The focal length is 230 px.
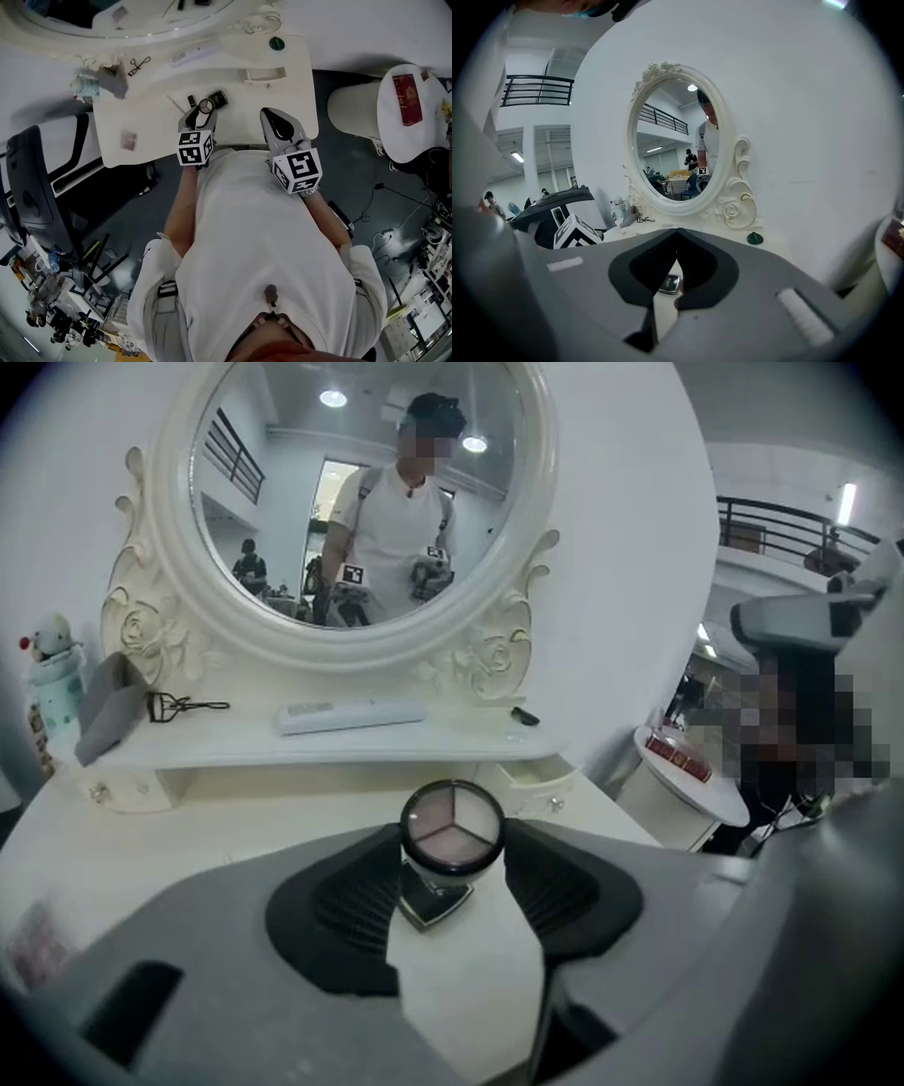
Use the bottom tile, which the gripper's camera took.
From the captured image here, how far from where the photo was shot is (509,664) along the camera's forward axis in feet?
1.226

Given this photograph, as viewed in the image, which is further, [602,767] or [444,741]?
[602,767]

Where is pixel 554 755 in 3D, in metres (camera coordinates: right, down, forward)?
(0.174, 0.054, 0.373)

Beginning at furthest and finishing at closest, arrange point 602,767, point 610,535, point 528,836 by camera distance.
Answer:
point 602,767 > point 610,535 > point 528,836

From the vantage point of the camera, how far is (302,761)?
20.7 cm

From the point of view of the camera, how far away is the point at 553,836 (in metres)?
0.075

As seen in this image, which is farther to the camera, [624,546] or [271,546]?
[624,546]

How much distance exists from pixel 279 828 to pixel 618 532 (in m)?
0.789

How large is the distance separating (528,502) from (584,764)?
2.873 ft

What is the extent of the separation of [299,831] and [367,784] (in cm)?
11.0

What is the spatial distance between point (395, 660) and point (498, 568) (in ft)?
0.644

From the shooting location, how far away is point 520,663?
0.399m

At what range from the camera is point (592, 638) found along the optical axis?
19.45 inches

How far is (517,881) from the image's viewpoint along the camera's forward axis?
85 mm

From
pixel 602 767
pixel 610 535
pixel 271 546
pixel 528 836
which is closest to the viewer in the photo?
pixel 528 836

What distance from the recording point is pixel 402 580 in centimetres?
29.7

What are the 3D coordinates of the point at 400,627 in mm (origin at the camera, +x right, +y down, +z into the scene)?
(-68, -128, 290)

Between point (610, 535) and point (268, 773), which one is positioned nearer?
point (268, 773)

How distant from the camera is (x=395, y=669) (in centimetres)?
31.3

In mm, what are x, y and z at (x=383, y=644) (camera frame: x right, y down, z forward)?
(-87, -102, 282)

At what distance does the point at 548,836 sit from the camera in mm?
75

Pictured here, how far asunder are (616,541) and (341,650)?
59.9 centimetres

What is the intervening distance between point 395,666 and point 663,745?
38.45 inches
